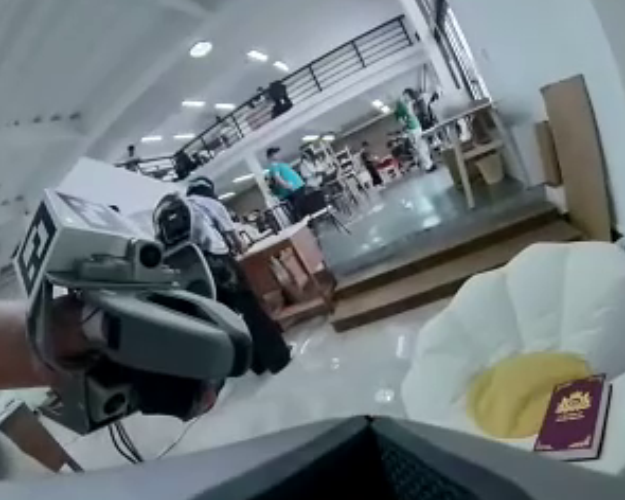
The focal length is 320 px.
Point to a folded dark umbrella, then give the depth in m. folded dark umbrella not visible
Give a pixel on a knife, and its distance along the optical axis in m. no knife in view
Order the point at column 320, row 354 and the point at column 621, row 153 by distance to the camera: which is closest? point at column 621, row 153
